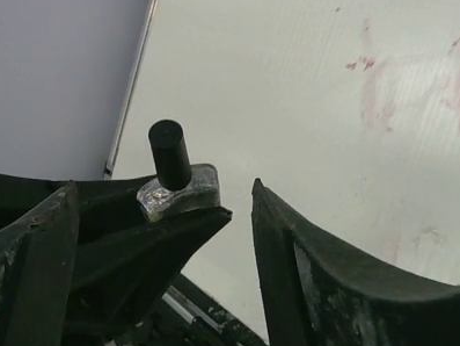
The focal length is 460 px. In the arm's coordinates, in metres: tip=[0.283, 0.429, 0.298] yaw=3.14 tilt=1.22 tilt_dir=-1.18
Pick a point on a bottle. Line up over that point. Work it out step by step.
Bottle: pixel (181, 188)
Spot straight below the gripper: (447, 207)
Error right in the picture: about -0.037 m
Error up in the picture: about 0.008 m
Picture right, in the arm's axes = (cos(yaw), sin(yaw)) = (cos(3.14), sin(3.14)) = (-1.000, 0.002)
Picture up, in the arm's axes = (-sin(yaw), cos(yaw)) = (-0.002, -1.000)
Move = error right * picture right + error up * picture up = -0.037 * (-1.000, 0.002) + 0.008 * (-0.002, -1.000) = (0.037, -0.008) m
Target = tip + move = (0.283, 0.429) + (0.037, -0.008) = (0.320, 0.421) m
Distance to move = sqrt(0.037^2 + (-0.008)^2) = 0.038 m
Lined up already (within 0.02 m)? 0.038 >= 0.02, so no
